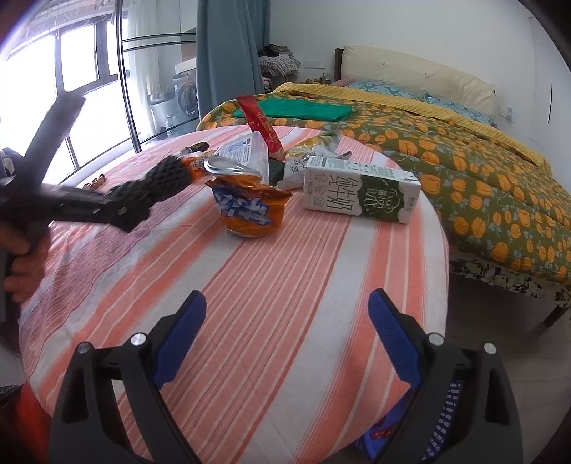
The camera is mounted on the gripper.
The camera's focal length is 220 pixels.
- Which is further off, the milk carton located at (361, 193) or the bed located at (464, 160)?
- the bed
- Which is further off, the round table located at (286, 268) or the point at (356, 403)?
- the round table located at (286, 268)
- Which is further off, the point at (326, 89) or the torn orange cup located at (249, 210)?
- the point at (326, 89)
